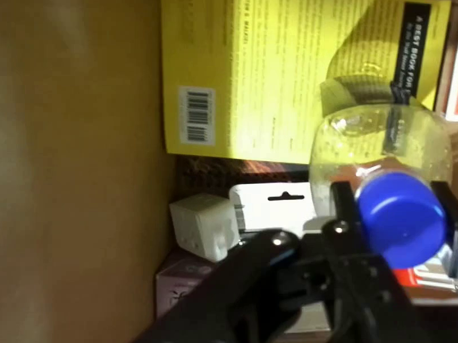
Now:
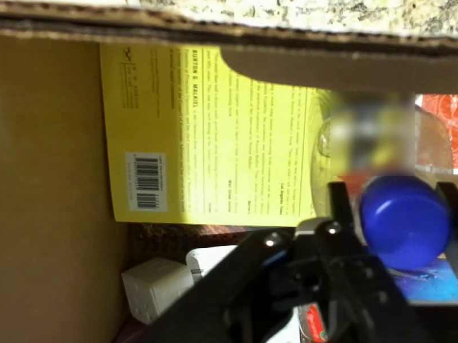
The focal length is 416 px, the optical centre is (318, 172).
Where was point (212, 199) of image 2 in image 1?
[256, 135]
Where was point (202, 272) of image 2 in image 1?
[244, 208]
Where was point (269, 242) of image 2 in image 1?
on the gripper
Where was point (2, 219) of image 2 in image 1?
[80, 120]
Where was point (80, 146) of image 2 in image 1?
[140, 73]
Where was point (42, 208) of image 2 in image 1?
[110, 121]
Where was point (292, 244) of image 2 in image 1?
on the gripper
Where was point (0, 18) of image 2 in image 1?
moved
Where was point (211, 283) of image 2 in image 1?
on the gripper
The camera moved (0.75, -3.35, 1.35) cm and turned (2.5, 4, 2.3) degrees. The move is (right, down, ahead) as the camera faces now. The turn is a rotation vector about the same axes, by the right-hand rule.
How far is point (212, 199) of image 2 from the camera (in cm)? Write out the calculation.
Same point in image 1: (256, 135)
Lens distortion: small
With the camera's turn undone = (256, 135) rotated by (-2.5, -4, -2.3) degrees = (225, 156)
Disparity in y = 156 − 199 = -43 px
Pixels from centre = 156 − 172 = -16 px
Depth = (focal length × move down − pixels from centre × move ahead) ÷ disparity = (416 × (-3.35) − (-16) × 1.35) ÷ (-43) = (-1393.6 − (-21.6)) ÷ (-43) = -1372 ÷ (-43) = 31.9 cm
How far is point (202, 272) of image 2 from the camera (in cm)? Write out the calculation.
Same point in image 1: (244, 208)
Lens distortion: small
With the camera's turn undone = (244, 208) rotated by (-2.5, -4, -2.3) degrees = (215, 231)
Disparity in y = 231 − 272 = -41 px
Pixels from centre = 231 − 172 = 59 px
Depth = (focal length × move down − pixels from centre × move ahead) ÷ disparity = (416 × (-3.35) − 59 × 1.35) ÷ (-41) = (-1393.6 − 79.65) ÷ (-41) = -1473.25 ÷ (-41) = 35.9 cm
